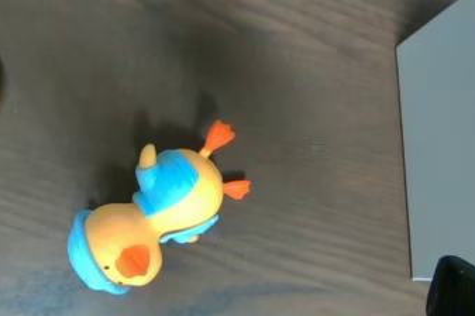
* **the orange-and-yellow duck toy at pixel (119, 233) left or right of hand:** Left.
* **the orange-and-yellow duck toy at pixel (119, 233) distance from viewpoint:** 26 cm.
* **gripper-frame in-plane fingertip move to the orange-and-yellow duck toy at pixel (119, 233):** Left: 5 cm; down: 10 cm.
